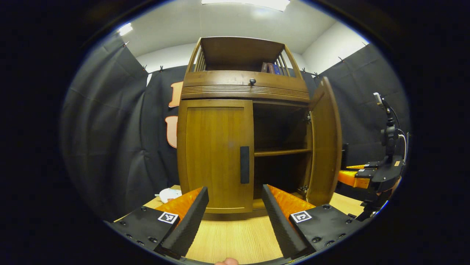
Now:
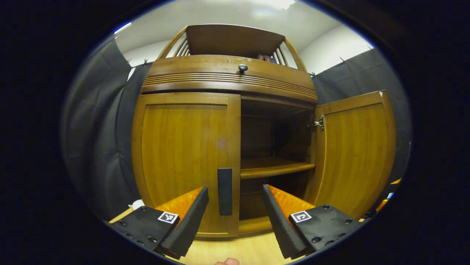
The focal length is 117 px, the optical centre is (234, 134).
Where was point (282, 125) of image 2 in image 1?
[286, 121]
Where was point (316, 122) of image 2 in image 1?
[308, 117]
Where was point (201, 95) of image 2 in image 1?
[226, 101]
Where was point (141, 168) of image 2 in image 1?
[184, 151]
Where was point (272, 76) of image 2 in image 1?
[273, 85]
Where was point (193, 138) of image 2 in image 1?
[223, 129]
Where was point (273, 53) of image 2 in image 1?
[276, 60]
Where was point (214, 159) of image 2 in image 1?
[237, 142]
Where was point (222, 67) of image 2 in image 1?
[238, 80]
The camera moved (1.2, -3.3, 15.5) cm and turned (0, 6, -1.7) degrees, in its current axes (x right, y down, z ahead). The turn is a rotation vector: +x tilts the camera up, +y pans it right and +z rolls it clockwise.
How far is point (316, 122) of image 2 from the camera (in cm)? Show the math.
Same point in image 1: (308, 117)
Lens distortion: too large to triangulate
Depth by eye ≈ 32.3 cm
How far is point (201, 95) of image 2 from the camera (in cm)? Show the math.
Same point in image 1: (226, 101)
Lens distortion: too large to triangulate
Depth by eye ≈ 26.4 cm
